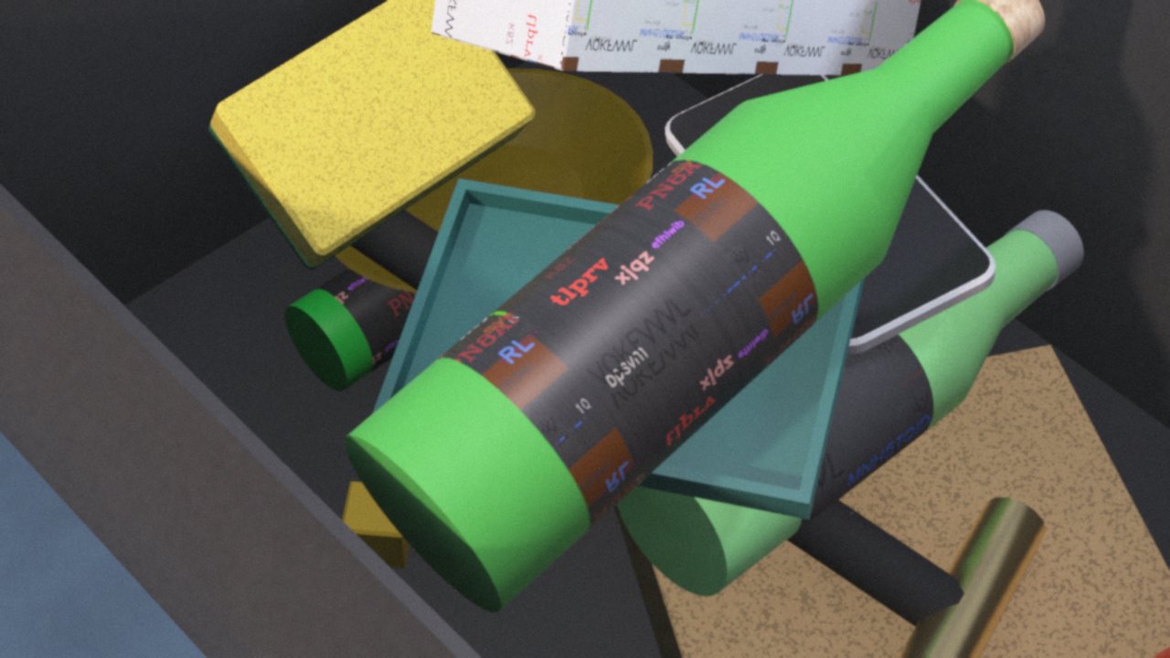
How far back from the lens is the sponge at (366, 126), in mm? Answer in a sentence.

That's 748mm.

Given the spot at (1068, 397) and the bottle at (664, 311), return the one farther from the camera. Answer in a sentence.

It's the spot at (1068, 397).

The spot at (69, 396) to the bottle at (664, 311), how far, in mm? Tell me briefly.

Around 254mm, point to point.

